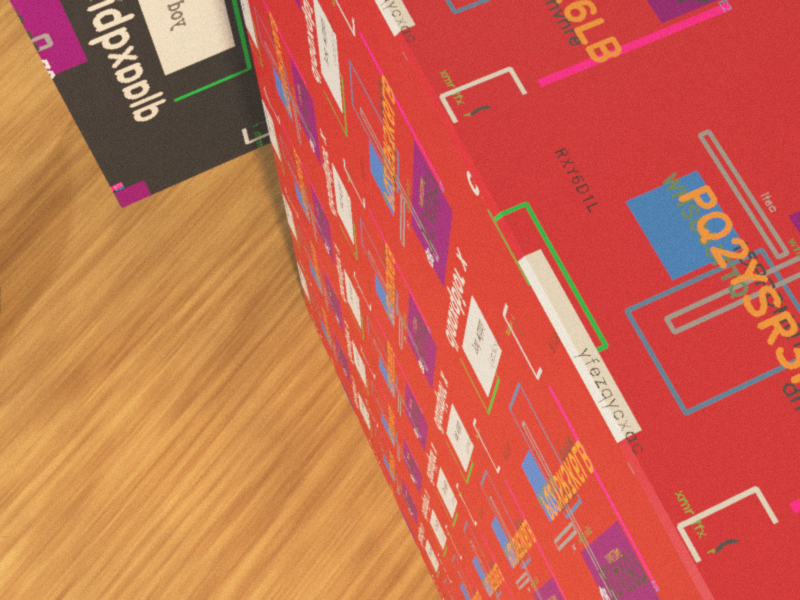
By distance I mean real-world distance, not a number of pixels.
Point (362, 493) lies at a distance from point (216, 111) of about 16 centimetres.
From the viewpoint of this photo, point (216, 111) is 43 centimetres away.
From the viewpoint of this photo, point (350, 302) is 29 centimetres away.
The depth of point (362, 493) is 42 centimetres.
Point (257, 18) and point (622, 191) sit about 14 centimetres from each other.
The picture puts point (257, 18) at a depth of 24 centimetres.
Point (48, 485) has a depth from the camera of 42 centimetres.
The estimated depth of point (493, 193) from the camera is 13 centimetres.
